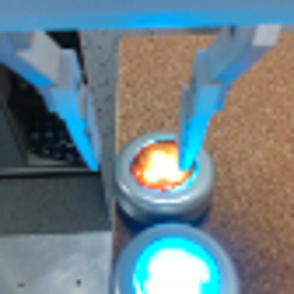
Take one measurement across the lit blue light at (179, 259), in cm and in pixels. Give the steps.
Real size ≈ 5.7 cm
Edges: (120, 259), (229, 259)
Size in the image = 229 - 120 = 109 px
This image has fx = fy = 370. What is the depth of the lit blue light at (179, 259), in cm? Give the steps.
Distance from the camera = focal length × real size / size in the image = 370 × 5.7 / 109 = 19.3 cm
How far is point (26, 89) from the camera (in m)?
1.629
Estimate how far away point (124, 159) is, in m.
0.244
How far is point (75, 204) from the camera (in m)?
1.770
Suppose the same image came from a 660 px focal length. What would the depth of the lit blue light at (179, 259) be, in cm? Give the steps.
Distance from the camera = focal length × real size / size in the image = 660 × 5.7 / 109 = 34.5 cm
